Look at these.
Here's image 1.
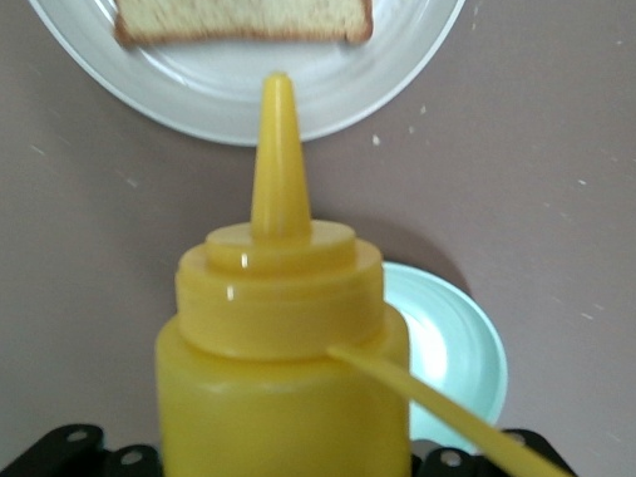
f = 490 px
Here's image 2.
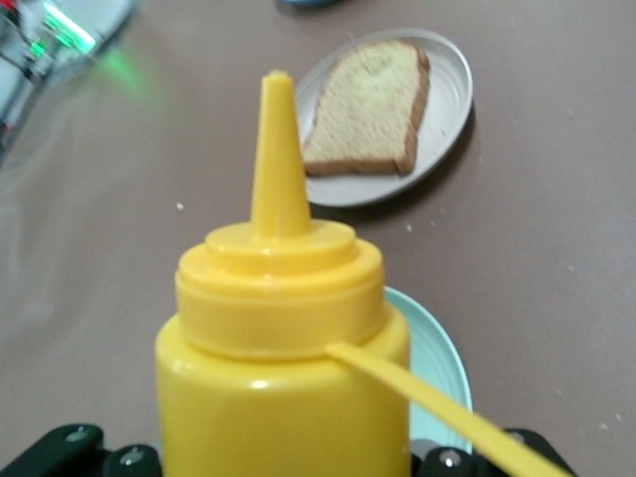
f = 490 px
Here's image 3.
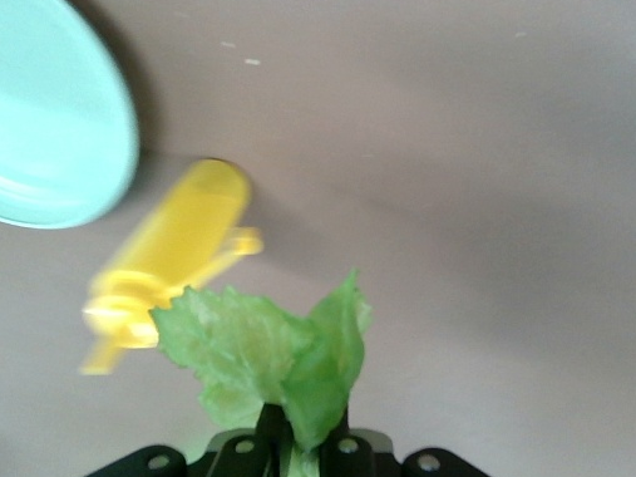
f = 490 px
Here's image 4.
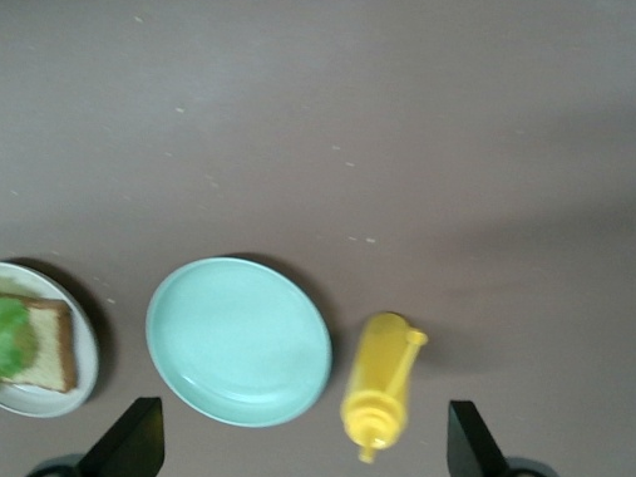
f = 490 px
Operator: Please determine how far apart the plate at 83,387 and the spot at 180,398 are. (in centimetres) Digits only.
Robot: 11.5
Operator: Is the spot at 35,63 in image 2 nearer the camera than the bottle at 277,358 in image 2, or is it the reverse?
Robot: bottle at 277,358 in image 2
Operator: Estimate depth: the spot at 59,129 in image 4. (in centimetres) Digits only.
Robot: 50.8
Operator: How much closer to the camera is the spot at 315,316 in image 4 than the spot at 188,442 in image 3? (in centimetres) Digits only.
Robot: 9.4
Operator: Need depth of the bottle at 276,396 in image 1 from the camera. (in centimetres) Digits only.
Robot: 8.0
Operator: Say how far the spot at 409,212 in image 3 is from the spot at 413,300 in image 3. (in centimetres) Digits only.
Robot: 8.8
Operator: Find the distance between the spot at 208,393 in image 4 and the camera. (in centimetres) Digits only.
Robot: 55.8
